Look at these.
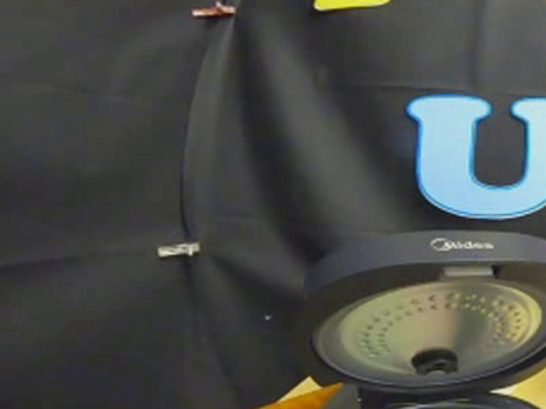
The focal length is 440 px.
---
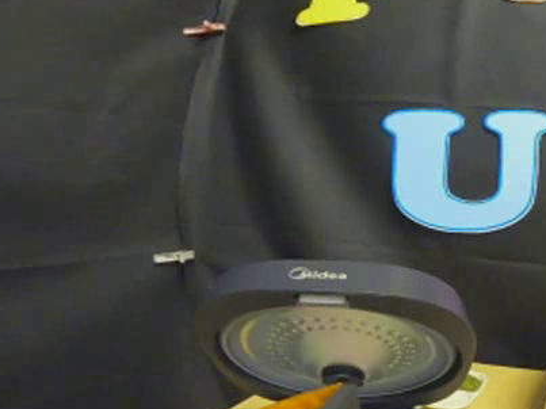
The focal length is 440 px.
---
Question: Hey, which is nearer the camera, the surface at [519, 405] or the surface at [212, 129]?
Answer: The surface at [519, 405]

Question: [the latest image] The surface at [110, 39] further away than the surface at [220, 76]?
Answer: No

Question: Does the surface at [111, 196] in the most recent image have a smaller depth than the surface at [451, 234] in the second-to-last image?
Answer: No

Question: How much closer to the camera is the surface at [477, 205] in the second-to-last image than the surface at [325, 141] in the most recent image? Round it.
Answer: 15 cm

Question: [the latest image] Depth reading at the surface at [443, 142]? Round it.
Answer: 78 cm

